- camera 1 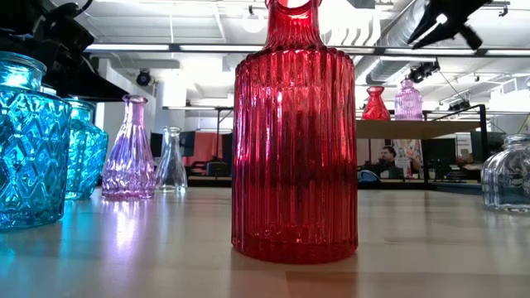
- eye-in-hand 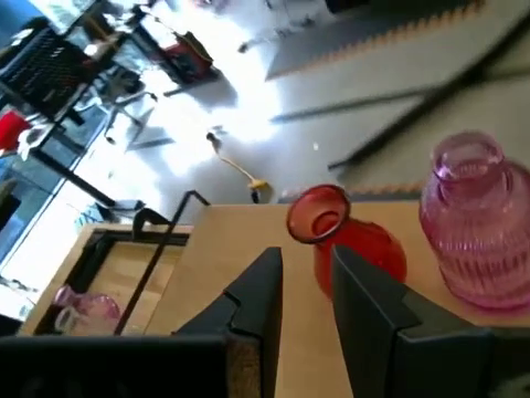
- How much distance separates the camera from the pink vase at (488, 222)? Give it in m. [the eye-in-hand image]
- about 0.17 m
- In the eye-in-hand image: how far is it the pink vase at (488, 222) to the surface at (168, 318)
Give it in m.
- about 0.32 m
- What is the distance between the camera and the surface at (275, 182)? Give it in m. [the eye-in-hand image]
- about 2.01 m
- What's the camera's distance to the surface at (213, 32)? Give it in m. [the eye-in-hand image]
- about 3.81 m
